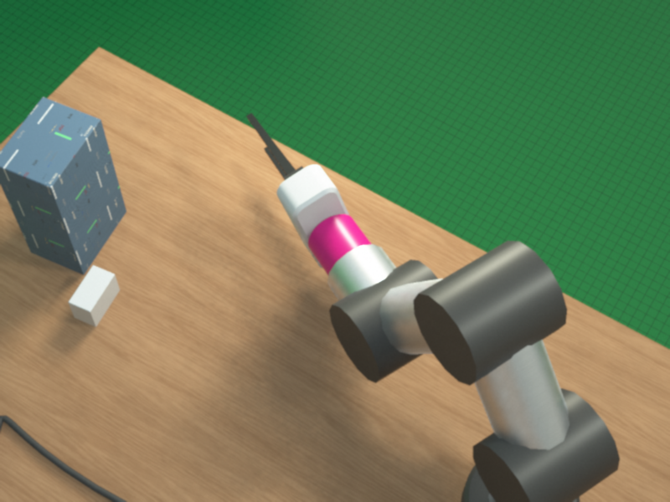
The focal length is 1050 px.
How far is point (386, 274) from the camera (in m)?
0.974
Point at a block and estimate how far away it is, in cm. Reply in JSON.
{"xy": [94, 295], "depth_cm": 107.7}
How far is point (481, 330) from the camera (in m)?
0.786
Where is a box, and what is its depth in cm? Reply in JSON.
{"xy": [62, 185], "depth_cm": 100.6}
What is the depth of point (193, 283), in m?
1.126
